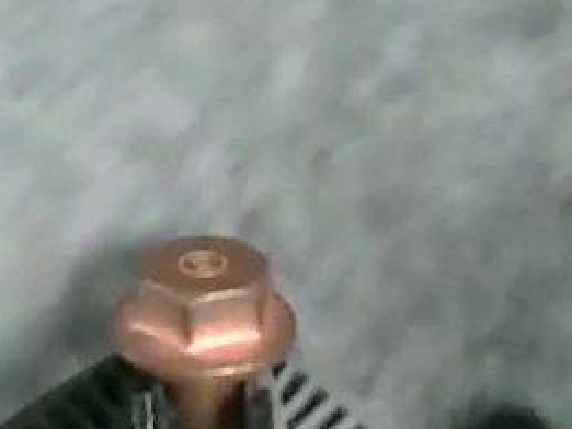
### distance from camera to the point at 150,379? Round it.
12 cm.

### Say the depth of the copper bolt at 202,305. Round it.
11 cm.

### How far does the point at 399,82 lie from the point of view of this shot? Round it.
12 cm.

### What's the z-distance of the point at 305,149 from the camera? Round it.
12 cm.

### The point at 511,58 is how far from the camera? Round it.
12 cm.

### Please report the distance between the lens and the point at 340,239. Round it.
13 cm.

